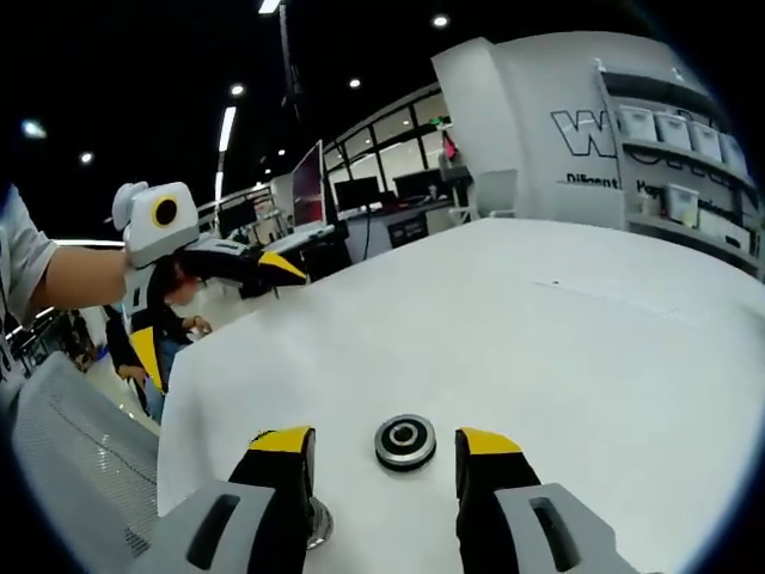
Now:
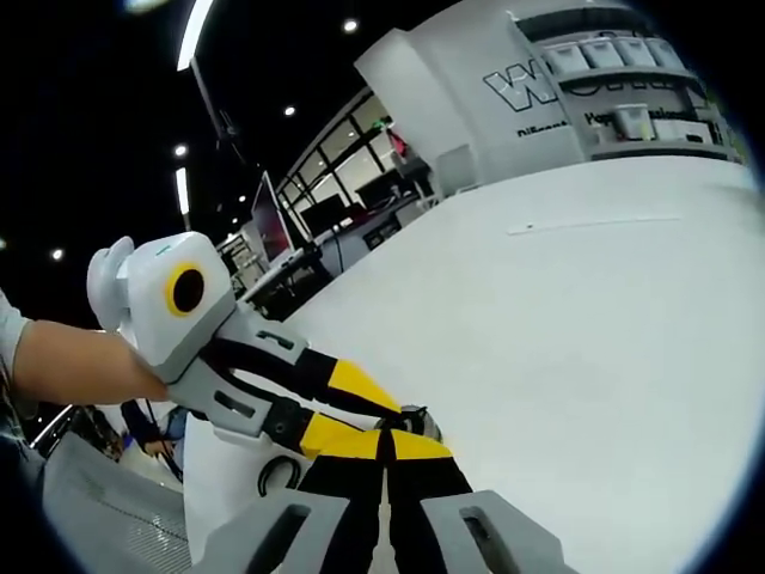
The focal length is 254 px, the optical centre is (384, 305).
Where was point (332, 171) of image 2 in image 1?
[377, 152]
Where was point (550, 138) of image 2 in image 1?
[597, 192]
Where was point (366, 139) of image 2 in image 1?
[419, 132]
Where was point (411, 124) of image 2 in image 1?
[468, 133]
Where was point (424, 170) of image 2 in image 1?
[466, 180]
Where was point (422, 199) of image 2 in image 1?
[456, 207]
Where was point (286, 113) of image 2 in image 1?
[351, 84]
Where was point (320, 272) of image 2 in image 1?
[340, 249]
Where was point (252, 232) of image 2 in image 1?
[283, 188]
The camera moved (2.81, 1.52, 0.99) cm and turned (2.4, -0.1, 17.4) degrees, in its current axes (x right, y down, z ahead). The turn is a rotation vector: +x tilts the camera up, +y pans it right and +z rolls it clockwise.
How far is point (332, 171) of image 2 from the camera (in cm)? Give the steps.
In image 1: (377, 152)
Lens distortion: too large to triangulate
Depth by eye ~ 390.7 cm
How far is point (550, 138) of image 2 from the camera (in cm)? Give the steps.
In image 1: (597, 192)
Lens distortion: too large to triangulate
Depth by eye ~ 64.8 cm
